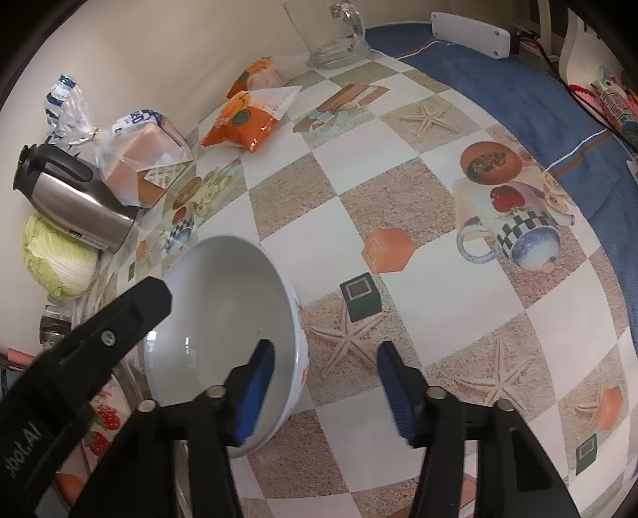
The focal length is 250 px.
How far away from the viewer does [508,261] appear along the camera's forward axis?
0.363 feet

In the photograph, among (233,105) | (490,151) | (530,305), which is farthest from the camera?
(233,105)

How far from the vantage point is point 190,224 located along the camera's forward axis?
0.742ft

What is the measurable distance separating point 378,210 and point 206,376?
0.16m

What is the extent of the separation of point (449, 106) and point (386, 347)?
20.3 centimetres

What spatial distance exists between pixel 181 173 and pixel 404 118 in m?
0.29

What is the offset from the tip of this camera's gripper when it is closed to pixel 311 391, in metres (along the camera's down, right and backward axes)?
(0.029, -0.008, -0.006)

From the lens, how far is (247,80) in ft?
0.76

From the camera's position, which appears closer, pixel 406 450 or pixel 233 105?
pixel 406 450

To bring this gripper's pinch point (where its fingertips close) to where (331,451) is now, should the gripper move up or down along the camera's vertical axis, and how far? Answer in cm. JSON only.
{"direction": "down", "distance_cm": 6.4}

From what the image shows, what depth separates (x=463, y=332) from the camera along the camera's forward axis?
0.11 meters

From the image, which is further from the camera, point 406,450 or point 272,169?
point 272,169

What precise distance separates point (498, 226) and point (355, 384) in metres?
0.13

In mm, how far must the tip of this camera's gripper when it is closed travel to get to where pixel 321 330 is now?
16

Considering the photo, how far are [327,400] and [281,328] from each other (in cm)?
5.0

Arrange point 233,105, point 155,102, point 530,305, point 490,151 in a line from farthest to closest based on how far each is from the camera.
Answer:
point 155,102 > point 233,105 > point 490,151 > point 530,305

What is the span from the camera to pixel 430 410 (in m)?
0.07

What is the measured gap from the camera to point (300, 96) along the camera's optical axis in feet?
0.74

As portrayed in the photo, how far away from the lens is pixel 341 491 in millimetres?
108

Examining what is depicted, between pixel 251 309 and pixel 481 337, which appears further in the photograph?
pixel 251 309

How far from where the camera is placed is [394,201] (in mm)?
147

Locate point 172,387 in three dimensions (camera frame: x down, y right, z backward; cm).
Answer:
(6.7, -9.5, -12.2)

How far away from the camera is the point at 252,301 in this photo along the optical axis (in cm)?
13.9

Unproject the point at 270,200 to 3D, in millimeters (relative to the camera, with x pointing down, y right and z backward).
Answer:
(-65, -44, -189)

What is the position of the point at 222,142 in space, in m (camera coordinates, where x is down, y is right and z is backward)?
(-0.156, -0.114, -0.226)

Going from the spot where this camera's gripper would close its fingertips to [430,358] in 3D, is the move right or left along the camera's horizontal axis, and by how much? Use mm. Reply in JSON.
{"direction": "right", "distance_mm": 55}

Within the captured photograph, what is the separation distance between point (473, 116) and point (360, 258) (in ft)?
0.52
